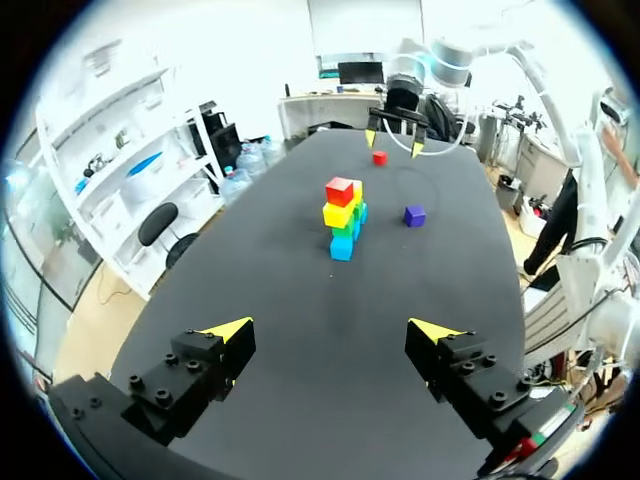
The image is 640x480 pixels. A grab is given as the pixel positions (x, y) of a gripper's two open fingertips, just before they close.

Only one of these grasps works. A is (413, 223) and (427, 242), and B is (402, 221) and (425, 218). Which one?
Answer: B

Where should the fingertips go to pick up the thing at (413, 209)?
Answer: [[403, 209], [423, 231]]

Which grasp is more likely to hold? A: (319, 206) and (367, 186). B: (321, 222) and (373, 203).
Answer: A

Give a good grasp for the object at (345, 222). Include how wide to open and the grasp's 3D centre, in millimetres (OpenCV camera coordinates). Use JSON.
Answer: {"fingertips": [[323, 193], [367, 199]], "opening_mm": 74, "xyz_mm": [23, -77, 326]}

